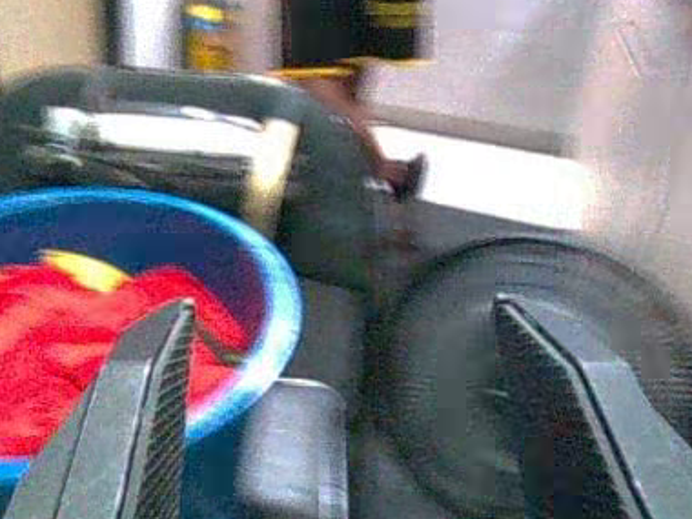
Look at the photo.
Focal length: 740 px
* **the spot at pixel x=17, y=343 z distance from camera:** 52.0 cm
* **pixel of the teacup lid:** no teacup lid visible
